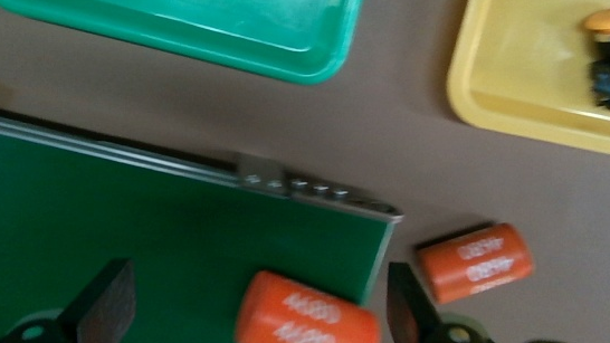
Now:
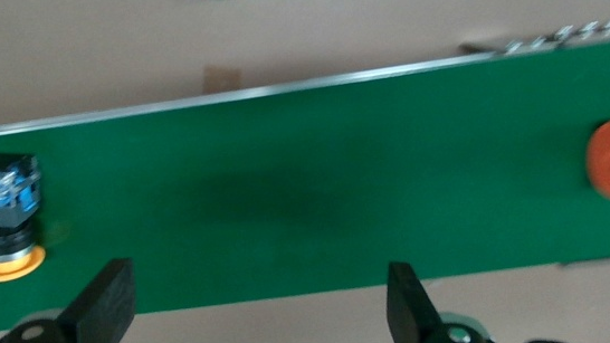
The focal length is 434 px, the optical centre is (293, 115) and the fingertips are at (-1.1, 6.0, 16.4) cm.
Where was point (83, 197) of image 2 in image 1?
out of view
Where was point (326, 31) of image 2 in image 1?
[112, 91]
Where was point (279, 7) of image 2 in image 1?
[73, 49]
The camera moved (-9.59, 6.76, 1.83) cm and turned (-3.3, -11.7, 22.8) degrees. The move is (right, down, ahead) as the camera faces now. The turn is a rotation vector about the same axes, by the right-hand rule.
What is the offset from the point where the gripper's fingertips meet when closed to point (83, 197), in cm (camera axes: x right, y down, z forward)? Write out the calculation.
Same point in image 1: out of view, so can't triangulate
Estimated depth ≈ 29.0 cm
Right of the camera ≈ -14.2 cm
Down from the camera ≈ 5.5 cm
From the fingertips = (right, down, depth) - fingertips = (-14.2, 5.5, 29.0) - (-1.1, 6.0, 16.4) = (-13.1, -0.5, 12.6) cm
Is that point where the fingertips would close? no
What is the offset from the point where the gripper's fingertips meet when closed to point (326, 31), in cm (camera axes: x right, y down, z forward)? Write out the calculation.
Same point in image 1: (112, 91)
Lens distortion: small
Without the rotation = (112, 91) rotated by (3.3, 11.7, -22.8) degrees = (207, 120)
Shift in x = 207 - 326 = -119 px
Pixels from centre = 207 - 293 = -86 px
Depth = (focal length × move right - pixels from centre × move ahead) / shift = (434 × (-9.59) - (-86) × 1.83) / (-119) = (-4162.06 - (-157.38)) / (-119) = -4004.68 / (-119) = 33.7 cm
Right of the camera = (x - centre x) × depth / focal length = (326 - 293) × 33.7 / 434 = 2.6 cm
Down from the camera = (y - centre y) × depth / focal length = (31 - 115) × 33.7 / 434 = -6.5 cm
From the fingertips = (right, down, depth) - fingertips = (2.6, -6.5, 33.7) - (-1.1, 6.0, 16.4) = (3.7, -12.5, 17.3) cm
Is that point where the fingertips would close? no
